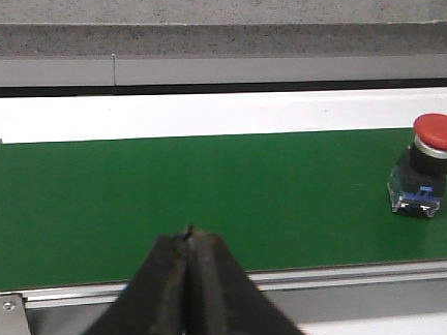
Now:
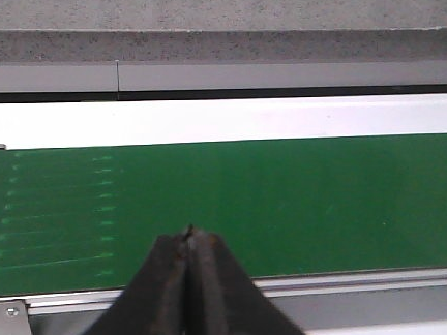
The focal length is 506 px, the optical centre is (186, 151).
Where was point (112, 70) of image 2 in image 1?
[108, 64]
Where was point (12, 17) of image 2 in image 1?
[8, 10]
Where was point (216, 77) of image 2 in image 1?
[213, 71]
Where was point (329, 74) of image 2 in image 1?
[326, 68]
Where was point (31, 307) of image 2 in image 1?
[28, 301]
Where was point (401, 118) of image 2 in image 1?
[398, 112]
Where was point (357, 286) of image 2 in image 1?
[354, 280]
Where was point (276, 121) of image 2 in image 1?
[273, 115]
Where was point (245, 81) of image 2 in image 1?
[242, 75]
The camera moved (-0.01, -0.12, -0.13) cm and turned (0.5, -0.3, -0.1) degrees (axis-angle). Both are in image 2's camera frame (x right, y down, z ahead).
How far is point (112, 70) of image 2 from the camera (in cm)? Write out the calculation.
Match in image 1: (108, 64)
Lens distortion: small
Without the rotation = (108, 64) rotated by (-0.5, 0.3, 0.1) degrees = (111, 68)
Disparity in y = 68 - 70 = -2 px, too small to triangulate
Depth ≈ 59.6 cm
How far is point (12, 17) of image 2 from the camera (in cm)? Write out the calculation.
Match in image 1: (8, 10)
Lens distortion: small
Without the rotation = (8, 10) rotated by (-0.5, 0.3, 0.1) degrees = (12, 15)
Disparity in y = 15 - 17 = -2 px, too small to triangulate
Depth ≈ 56.3 cm
